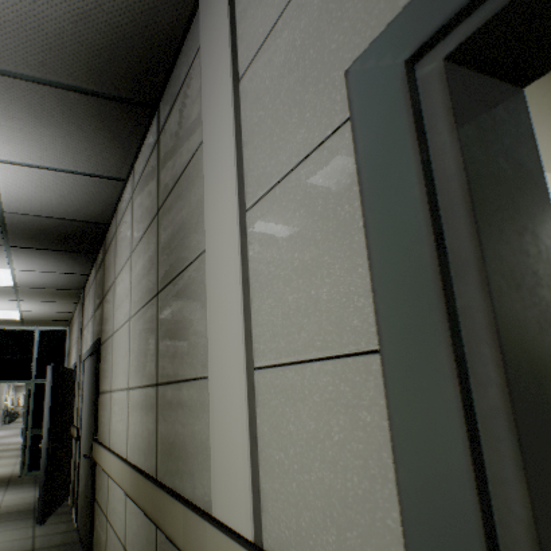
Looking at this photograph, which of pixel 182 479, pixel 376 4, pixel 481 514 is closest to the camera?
pixel 481 514

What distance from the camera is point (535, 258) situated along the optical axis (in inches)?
27.4

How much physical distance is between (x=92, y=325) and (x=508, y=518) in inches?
214

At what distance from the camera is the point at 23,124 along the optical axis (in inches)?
104

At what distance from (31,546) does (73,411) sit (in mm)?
2516

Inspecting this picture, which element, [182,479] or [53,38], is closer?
[182,479]

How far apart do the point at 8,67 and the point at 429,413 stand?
2.60 meters

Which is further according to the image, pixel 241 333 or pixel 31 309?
pixel 31 309

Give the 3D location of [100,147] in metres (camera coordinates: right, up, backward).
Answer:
(-1.26, 0.91, -2.96)

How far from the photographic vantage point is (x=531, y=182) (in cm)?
75

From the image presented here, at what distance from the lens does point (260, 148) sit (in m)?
1.30

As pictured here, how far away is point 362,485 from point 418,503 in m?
0.17

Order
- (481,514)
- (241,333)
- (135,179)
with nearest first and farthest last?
1. (481,514)
2. (241,333)
3. (135,179)

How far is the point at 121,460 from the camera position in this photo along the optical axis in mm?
2644

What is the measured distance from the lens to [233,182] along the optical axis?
139 centimetres

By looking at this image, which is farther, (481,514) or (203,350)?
(203,350)

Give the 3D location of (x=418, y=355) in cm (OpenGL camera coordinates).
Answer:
(22, -12, -69)

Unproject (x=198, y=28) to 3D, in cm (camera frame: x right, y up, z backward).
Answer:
(-37, 114, -197)

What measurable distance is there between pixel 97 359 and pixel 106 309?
0.63 metres

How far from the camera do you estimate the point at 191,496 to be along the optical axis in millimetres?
1620

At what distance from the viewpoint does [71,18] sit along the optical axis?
194 centimetres

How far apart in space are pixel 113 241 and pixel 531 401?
156 inches

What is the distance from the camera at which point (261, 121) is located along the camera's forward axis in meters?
1.31
